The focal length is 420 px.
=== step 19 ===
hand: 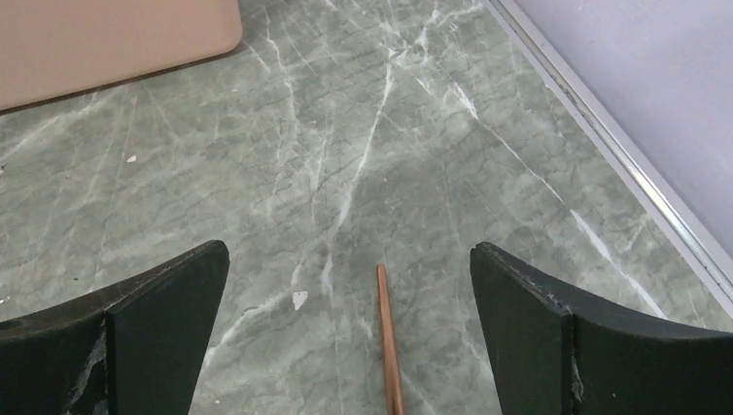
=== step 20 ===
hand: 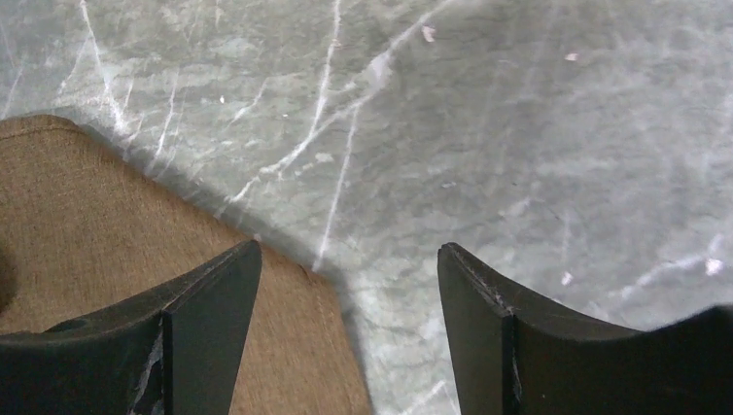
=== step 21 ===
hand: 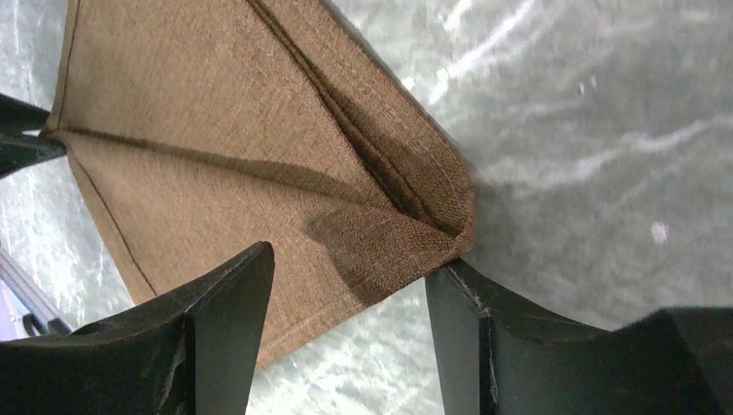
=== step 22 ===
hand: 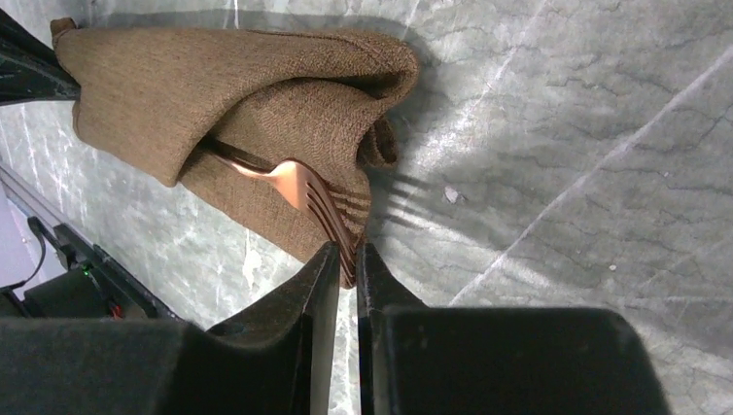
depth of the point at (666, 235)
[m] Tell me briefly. It's about 0.116 metres away.
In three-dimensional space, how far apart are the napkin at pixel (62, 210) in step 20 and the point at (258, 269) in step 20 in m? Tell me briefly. Somewhere around 0.144 metres.
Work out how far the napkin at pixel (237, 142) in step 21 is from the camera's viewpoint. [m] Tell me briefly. I'd say 0.195 metres.
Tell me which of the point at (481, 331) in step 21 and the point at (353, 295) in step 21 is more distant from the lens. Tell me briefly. The point at (353, 295) in step 21 is farther.
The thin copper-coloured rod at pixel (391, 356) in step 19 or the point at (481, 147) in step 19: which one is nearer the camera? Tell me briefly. Looks like the thin copper-coloured rod at pixel (391, 356) in step 19.
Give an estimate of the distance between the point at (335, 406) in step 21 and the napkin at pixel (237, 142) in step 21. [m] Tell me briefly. Close to 0.143 metres.
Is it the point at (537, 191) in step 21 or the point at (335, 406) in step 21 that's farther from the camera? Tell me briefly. Probably the point at (335, 406) in step 21.
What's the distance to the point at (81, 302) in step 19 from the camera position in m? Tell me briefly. That's 0.092 metres.
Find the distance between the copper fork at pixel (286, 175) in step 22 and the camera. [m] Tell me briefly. It's 0.167 metres away.
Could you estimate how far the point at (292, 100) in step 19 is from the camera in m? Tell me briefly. 0.270 metres or so.
